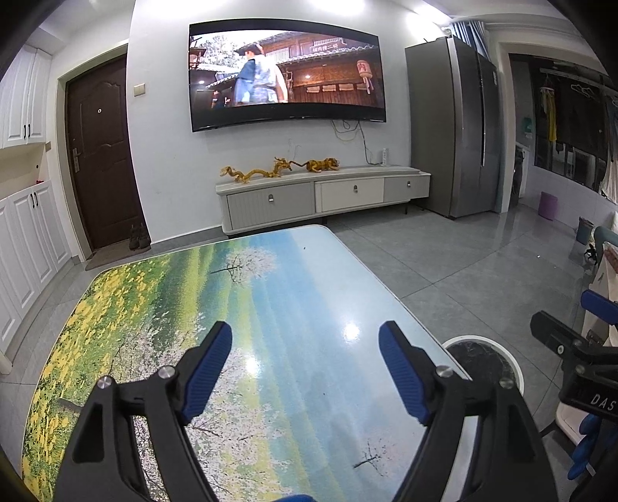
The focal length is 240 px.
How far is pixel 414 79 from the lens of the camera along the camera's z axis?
1578mm

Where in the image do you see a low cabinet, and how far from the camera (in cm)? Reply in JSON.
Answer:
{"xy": [324, 197], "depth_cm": 159.9}

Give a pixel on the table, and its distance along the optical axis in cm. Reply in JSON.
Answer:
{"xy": [270, 293], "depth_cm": 33.4}

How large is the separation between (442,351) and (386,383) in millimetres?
78

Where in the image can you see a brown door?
[101, 154]

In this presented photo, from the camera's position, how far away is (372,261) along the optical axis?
128.1cm

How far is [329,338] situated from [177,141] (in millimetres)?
1633

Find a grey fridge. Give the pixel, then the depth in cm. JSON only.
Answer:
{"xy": [456, 131], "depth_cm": 145.3}

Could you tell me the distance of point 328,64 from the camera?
1.33 m

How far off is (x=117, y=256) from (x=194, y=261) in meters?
1.85

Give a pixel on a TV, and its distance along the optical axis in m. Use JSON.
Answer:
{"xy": [286, 73], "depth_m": 1.280}

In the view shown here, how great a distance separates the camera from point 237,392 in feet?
0.64

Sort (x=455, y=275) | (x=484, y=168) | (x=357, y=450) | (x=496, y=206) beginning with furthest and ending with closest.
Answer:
(x=496, y=206) > (x=484, y=168) > (x=455, y=275) > (x=357, y=450)

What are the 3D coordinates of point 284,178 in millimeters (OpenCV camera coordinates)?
(-144, -543, 1507)

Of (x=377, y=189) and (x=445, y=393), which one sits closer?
(x=445, y=393)

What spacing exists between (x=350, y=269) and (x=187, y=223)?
1.56 meters

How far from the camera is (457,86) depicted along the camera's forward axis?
123.1 centimetres

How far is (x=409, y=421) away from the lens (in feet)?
0.51

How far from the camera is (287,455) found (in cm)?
14.1

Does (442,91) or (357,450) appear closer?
(357,450)

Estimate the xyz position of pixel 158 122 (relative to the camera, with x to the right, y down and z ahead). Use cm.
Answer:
(-99.1, -92.8, 117.3)

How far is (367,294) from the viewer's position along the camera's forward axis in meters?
0.32
